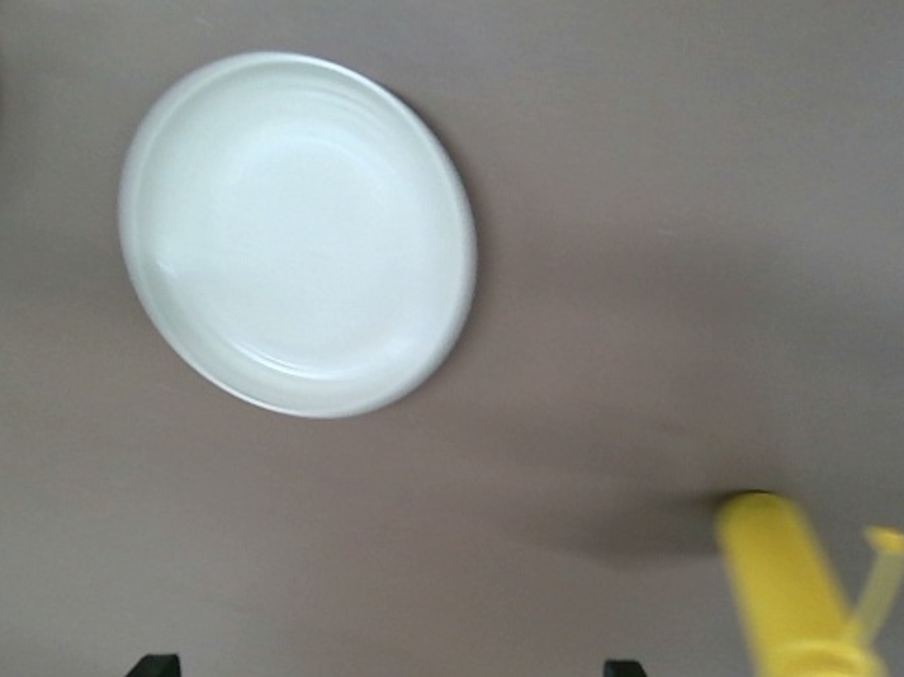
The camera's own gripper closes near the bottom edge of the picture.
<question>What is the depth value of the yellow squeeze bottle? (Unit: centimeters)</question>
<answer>Roughly 31.4 cm</answer>
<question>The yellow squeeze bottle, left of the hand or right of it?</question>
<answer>Right</answer>
